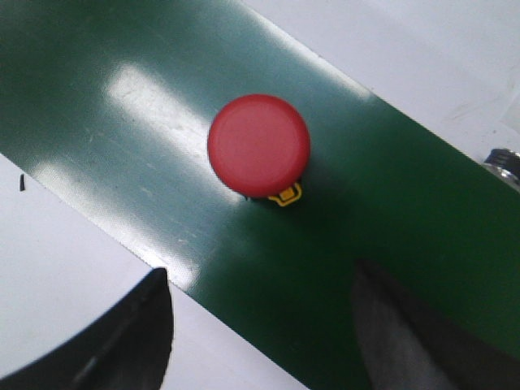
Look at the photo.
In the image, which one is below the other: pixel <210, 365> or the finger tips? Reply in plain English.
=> In the image, pixel <210, 365> is below the finger tips.
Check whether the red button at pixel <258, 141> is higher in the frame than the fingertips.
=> Yes.
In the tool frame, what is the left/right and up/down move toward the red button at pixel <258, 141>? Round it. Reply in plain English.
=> Roughly 0.00m left and 0.05m up.
